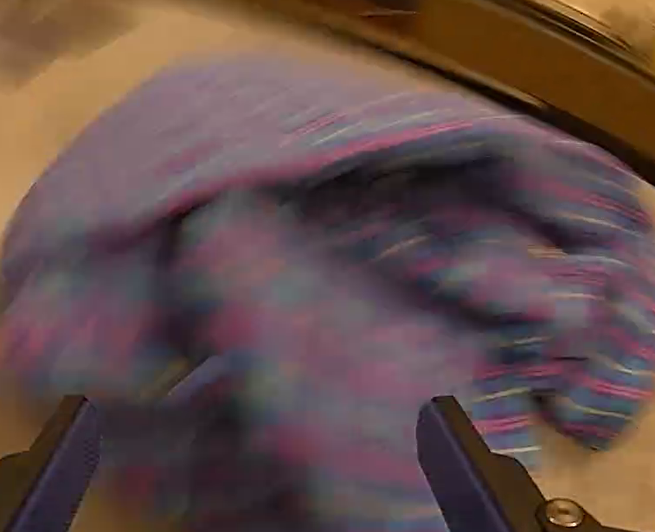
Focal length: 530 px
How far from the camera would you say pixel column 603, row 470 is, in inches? 10.9 inches.
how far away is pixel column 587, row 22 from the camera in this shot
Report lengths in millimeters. 1327 millimeters.
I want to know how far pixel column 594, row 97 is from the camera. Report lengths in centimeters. 138.8 centimeters.
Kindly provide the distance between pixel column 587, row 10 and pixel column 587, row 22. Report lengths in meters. 0.170 meters.
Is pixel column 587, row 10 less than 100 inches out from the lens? Yes.
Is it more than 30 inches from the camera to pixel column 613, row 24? Yes.
